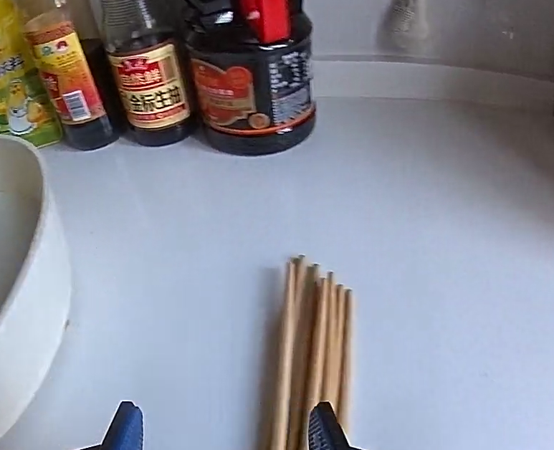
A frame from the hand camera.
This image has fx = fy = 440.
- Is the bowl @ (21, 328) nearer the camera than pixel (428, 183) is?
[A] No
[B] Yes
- [B]
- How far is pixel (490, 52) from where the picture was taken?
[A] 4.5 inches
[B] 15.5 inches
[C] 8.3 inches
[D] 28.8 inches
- [B]
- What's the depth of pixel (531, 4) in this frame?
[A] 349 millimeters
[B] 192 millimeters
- [A]
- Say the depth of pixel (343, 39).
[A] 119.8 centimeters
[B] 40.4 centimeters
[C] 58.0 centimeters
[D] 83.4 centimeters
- [B]
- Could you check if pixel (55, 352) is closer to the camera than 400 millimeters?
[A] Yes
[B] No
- [A]
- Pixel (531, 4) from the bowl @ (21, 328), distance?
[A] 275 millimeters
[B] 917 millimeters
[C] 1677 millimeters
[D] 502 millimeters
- [D]
